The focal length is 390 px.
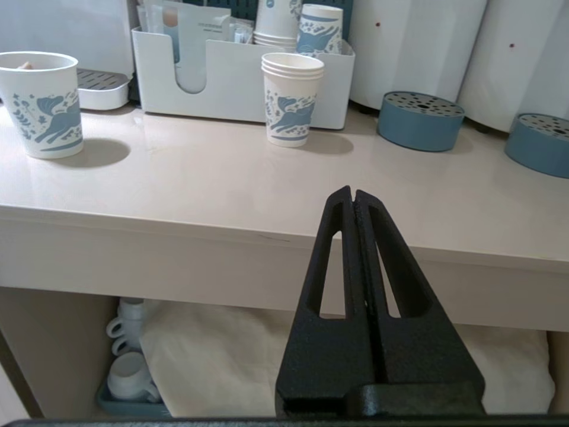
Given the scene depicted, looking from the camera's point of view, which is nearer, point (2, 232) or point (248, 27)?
point (2, 232)

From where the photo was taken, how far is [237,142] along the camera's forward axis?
49.1cm

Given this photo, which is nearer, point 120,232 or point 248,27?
point 120,232

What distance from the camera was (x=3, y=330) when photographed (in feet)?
1.52

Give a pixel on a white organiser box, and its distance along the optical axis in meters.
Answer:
(224, 83), 0.517 meters

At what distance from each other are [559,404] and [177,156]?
2.456 ft

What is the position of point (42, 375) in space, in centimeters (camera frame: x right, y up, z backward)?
(-31.8, -21.5, -53.8)

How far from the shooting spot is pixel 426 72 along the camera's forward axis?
576mm

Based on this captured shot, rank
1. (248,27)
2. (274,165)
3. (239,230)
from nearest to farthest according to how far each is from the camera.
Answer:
1. (239,230)
2. (274,165)
3. (248,27)

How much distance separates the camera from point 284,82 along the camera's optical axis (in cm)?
44.5

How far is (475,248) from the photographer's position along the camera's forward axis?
13.40 inches

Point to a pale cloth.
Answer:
[224, 356]

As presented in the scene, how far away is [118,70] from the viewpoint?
1.956 feet

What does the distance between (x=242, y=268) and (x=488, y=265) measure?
231 mm

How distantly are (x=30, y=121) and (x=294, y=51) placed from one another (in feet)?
1.06

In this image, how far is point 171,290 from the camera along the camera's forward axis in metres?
0.40

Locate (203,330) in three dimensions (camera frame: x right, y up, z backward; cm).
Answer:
(-12.9, -18.9, -64.0)

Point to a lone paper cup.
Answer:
(38,104)

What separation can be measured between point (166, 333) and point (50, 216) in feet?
1.15

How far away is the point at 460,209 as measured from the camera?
0.40 meters
